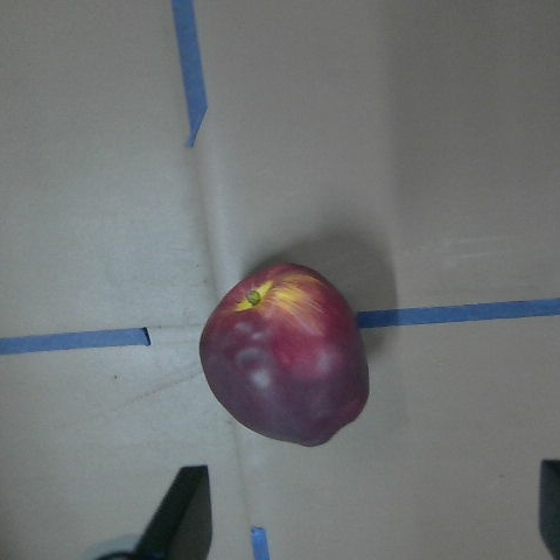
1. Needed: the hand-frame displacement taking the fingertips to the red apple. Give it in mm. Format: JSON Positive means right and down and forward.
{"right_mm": -34, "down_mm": -22, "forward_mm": 76}
